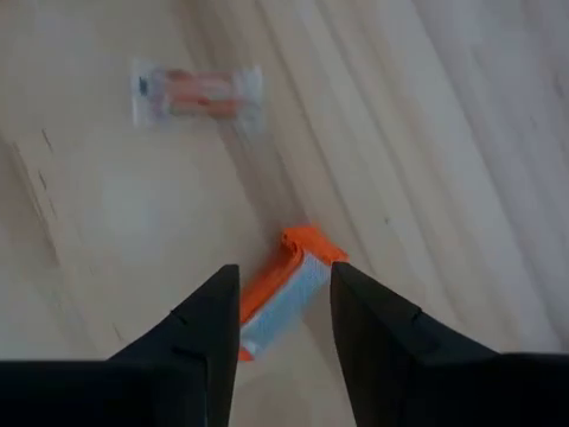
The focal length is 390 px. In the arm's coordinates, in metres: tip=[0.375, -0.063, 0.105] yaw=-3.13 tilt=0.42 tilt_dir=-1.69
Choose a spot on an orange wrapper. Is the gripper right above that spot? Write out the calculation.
Orange wrapper: at (286, 298)
Spot straight below the gripper: (246, 259)
Error right in the picture ≈ 0.021 m
Error up in the picture ≈ -0.020 m
Picture right, in the arm's axes = (cos(yaw), sin(yaw)) = (cos(-3.13), sin(-3.13)) = (-1.000, -0.012)
Picture up, in the arm's axes = (-sin(yaw), cos(yaw)) = (0.012, -1.000)
Move = error right × picture right + error up × picture up = 0.021 × (-1.000, -0.012) + (-0.020) × (0.012, -1.000) = (-0.021, 0.020) m
New position = tip + move = (0.375, -0.063) + (-0.021, 0.020) = (0.354, -0.043) m
Length of the move = √((-0.021)² + 0.020²) = 0.029 m
Lined up (within 0.02 m)? 0.029 ≥ 0.02, so no
